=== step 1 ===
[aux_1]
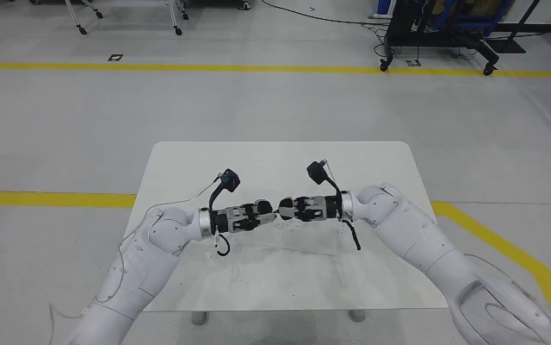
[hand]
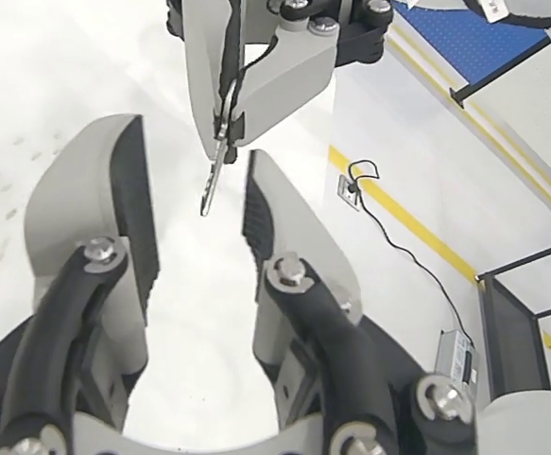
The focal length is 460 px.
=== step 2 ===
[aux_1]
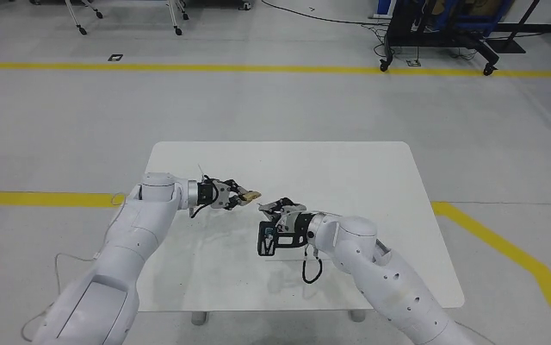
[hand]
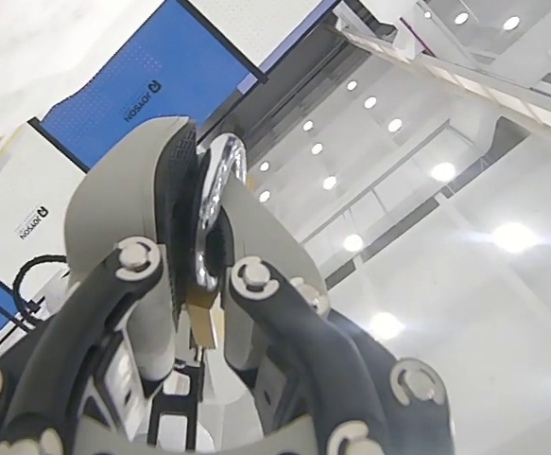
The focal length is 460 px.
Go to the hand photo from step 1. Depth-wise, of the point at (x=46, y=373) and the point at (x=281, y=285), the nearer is the point at (x=46, y=373).
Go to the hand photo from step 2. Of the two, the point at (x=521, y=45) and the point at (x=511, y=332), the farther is the point at (x=521, y=45).
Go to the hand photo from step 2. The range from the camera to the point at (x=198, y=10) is 3015 mm.
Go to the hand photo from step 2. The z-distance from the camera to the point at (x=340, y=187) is 10550 mm.
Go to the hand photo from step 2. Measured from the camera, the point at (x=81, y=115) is 3446 mm away.
